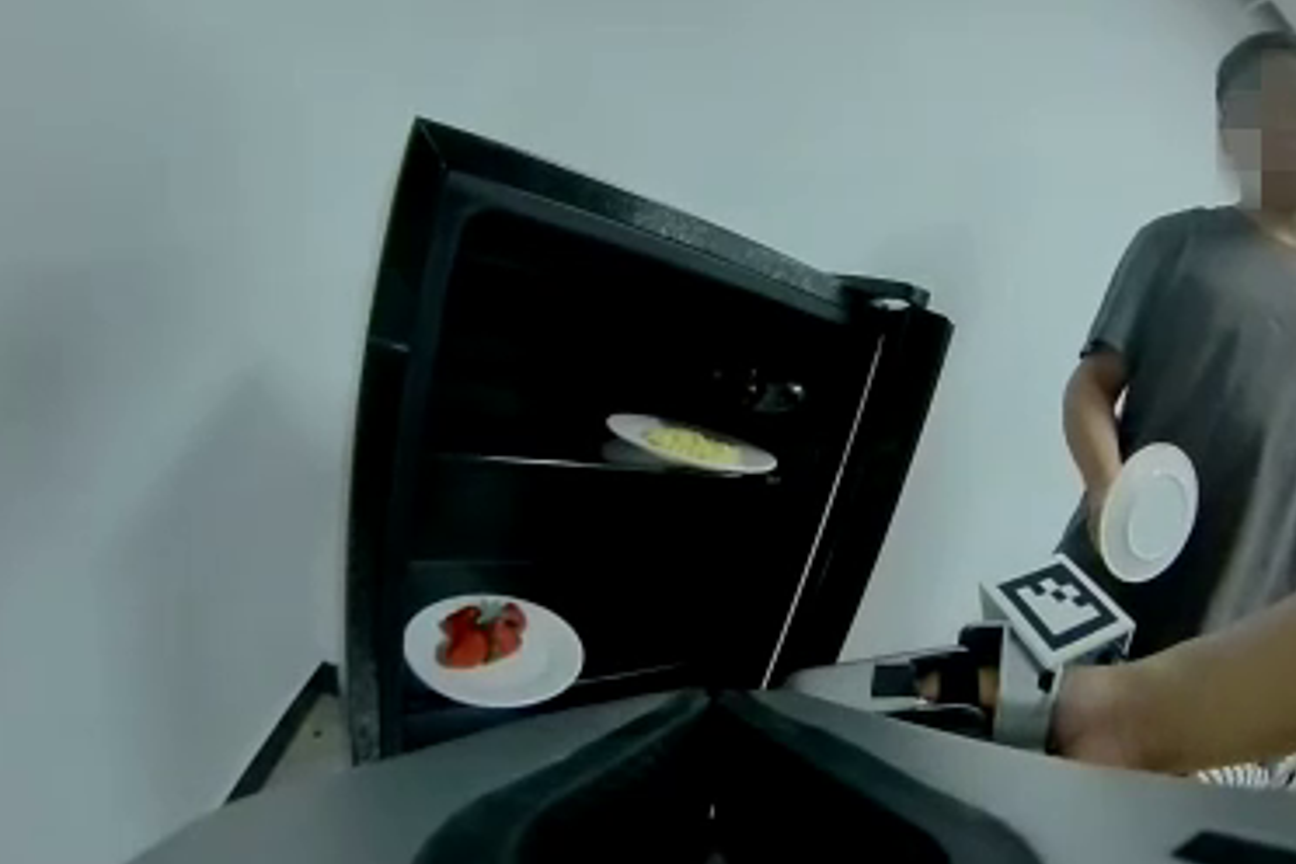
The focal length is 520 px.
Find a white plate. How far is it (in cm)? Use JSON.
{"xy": [628, 426], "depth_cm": 45.6}
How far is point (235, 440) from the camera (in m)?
0.644
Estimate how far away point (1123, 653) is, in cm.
23.2
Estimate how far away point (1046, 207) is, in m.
1.113
